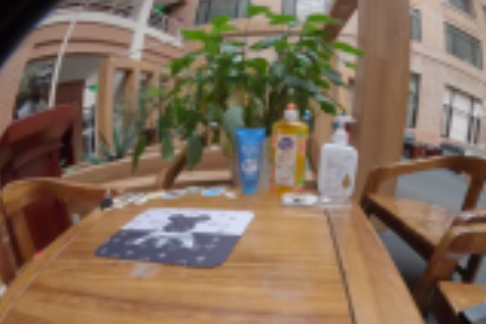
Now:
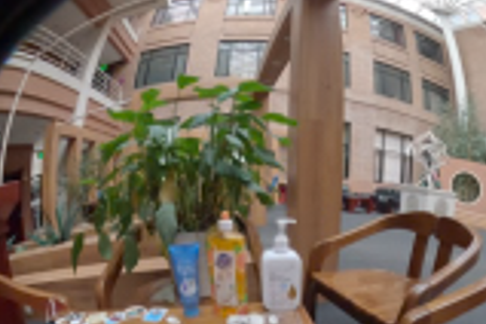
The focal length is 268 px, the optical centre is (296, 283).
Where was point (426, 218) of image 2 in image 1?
[483, 165]
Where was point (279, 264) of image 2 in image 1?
[337, 153]
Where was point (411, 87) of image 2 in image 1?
[481, 54]
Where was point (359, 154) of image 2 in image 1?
[427, 106]
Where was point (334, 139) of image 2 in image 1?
[400, 79]
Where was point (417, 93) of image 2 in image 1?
out of view
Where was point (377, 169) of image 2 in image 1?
[444, 125]
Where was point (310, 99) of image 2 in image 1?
[378, 40]
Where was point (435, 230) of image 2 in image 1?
out of view
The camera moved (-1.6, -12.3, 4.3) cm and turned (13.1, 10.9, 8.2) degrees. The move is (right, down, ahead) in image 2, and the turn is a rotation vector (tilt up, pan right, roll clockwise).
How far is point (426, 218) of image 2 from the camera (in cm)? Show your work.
Match in image 1: (483, 165)
Lens distortion: too large to triangulate
Estimated depth: about 126.3 cm
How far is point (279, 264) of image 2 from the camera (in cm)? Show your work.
Match in image 1: (337, 153)
Lens distortion: too large to triangulate
Estimated depth: about 56.2 cm
